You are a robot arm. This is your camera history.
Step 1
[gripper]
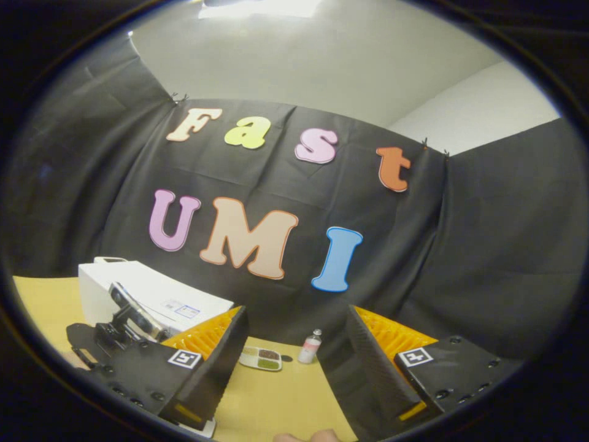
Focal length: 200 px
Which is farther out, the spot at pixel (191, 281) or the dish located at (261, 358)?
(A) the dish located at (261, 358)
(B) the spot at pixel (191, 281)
(B)
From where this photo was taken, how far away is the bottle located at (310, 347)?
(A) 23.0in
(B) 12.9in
(A)
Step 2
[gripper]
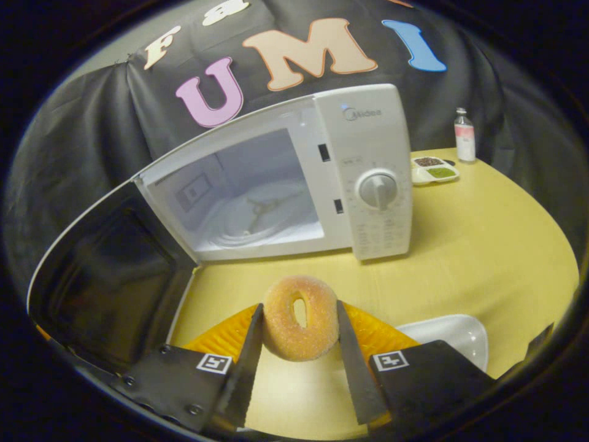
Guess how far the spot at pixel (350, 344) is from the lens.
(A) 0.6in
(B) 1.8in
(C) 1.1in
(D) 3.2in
(D)
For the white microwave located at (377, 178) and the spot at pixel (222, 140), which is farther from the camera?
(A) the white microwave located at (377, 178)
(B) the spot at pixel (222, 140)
(B)
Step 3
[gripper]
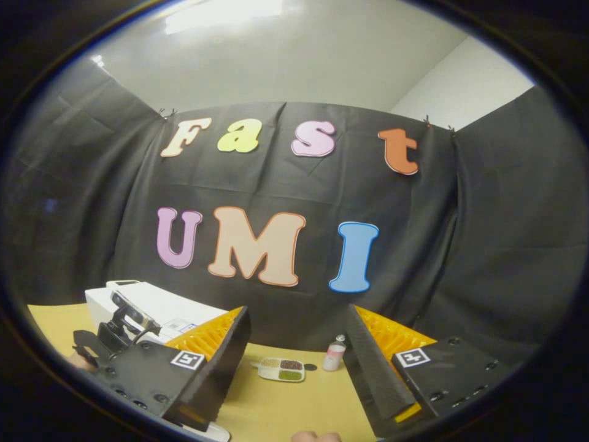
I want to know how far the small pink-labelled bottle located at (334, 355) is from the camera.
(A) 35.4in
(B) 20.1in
(B)
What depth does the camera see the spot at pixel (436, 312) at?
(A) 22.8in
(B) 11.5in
(A)
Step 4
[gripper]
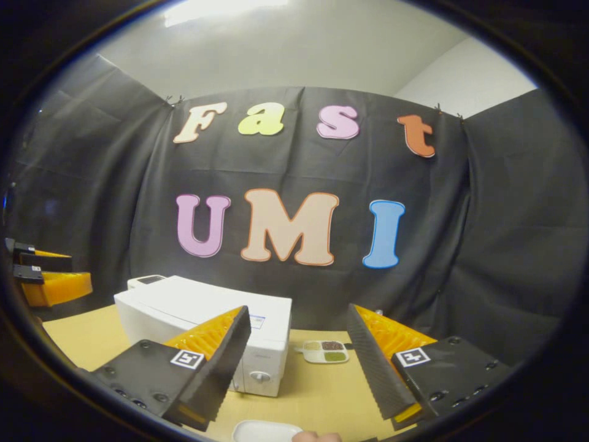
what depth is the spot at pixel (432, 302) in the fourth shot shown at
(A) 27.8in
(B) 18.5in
(A)
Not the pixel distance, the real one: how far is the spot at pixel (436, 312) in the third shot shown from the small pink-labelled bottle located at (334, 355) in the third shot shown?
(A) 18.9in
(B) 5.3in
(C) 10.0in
(A)
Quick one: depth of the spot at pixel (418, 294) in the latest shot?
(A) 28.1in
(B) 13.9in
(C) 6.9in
(A)
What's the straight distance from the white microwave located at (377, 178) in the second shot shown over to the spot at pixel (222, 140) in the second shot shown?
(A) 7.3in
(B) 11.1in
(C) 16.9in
(A)
